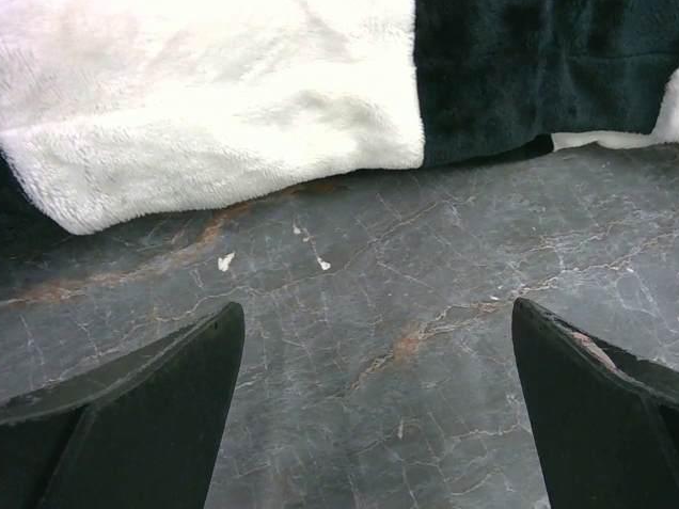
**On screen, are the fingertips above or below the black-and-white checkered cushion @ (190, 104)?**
below

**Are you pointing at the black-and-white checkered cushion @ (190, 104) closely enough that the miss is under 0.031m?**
no

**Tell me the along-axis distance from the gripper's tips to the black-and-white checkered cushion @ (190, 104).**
about 6cm

